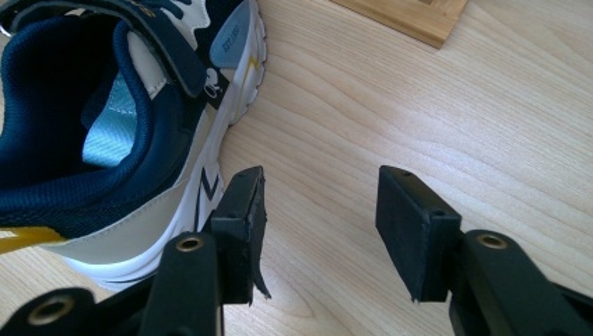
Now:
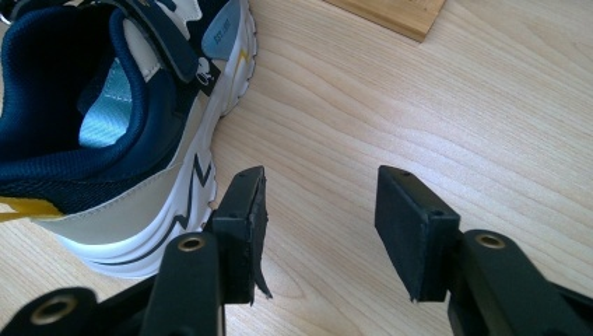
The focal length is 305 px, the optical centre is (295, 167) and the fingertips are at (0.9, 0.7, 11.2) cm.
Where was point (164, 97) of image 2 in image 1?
[170, 113]
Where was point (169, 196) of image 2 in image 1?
[176, 214]
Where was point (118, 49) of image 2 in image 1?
[122, 65]
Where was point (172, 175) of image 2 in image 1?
[179, 193]
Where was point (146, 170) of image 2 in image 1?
[151, 190]
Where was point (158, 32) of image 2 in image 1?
[164, 46]
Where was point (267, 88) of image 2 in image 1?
[277, 96]
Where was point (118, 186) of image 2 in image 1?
[122, 209]
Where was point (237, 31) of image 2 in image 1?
[246, 37]
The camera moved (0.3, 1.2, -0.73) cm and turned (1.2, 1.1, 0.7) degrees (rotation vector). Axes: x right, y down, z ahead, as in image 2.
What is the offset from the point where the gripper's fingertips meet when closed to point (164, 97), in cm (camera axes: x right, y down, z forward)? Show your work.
Match in image 1: (170, 113)
Lens distortion: small
Without the rotation = (170, 113) rotated by (-1.2, -1.1, -0.7) degrees = (163, 121)
Parallax in y = 121 - 97 = 24 px
Pixels from centre = 121 - 167 = -46 px
Depth = (focal length * move down - pixels from centre * move ahead) / parallax = (305 * 1.2 - (-46) * (-0.73)) / 24 = (366 - 33.58) / 24 = 332.42 / 24 = 13.9 cm
Right of the camera = (x - centre x) * depth / focal length = (164 - 295) * 13.9 / 305 = -6.0 cm
Down from the camera = (y - centre y) * depth / focal length = (97 - 167) * 13.9 / 305 = -3.2 cm
From the fingertips = (right, down, depth) - fingertips = (-6.0, -3.2, 13.9) - (0.9, 0.7, 11.2) = (-6.9, -3.9, 2.7) cm
Is that point where the fingertips would close? no
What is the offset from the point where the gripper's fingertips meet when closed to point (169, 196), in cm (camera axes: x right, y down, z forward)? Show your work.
Match in image 1: (176, 214)
Lens distortion: small
Without the rotation = (176, 214) rotated by (-1.2, -1.1, -0.7) degrees = (169, 222)
Parallax in y = 222 - 196 = 26 px
Pixels from centre = 222 - 167 = 55 px
Depth = (focal length * move down - pixels from centre * move ahead) / parallax = (305 * 1.2 - 55 * (-0.73)) / 26 = (366 - (-40.15)) / 26 = 406.15 / 26 = 15.6 cm
Right of the camera = (x - centre x) * depth / focal length = (169 - 295) * 15.6 / 305 = -6.4 cm
Down from the camera = (y - centre y) * depth / focal length = (196 - 167) * 15.6 / 305 = 1.5 cm
From the fingertips = (right, down, depth) - fingertips = (-6.4, 1.5, 15.6) - (0.9, 0.7, 11.2) = (-7.3, 0.8, 4.4) cm
Is that point where the fingertips would close? no
